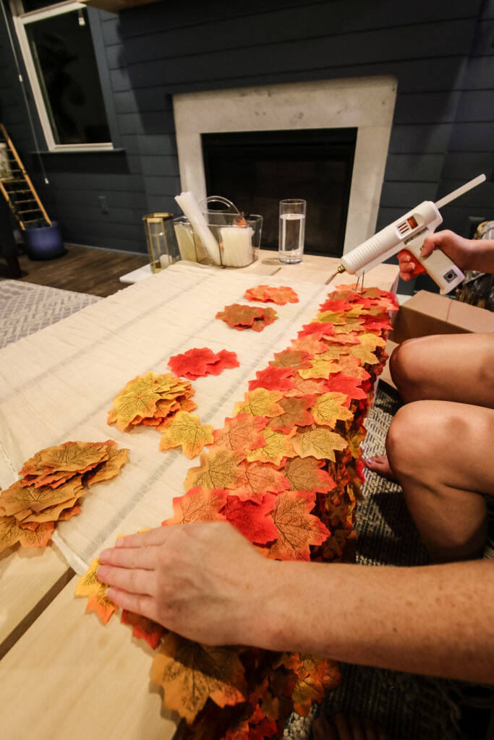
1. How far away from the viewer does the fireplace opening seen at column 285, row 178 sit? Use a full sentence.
Along the camera's viewing axis, the fireplace opening seen at column 285, row 178 is 3.0 m out.
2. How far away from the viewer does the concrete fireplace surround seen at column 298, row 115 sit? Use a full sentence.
Along the camera's viewing axis, the concrete fireplace surround seen at column 298, row 115 is 2.6 m out.
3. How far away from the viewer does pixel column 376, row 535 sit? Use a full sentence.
Along the camera's viewing axis, pixel column 376, row 535 is 1.4 m out.
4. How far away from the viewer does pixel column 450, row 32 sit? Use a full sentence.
Along the camera's viewing axis, pixel column 450, row 32 is 2.1 m out.
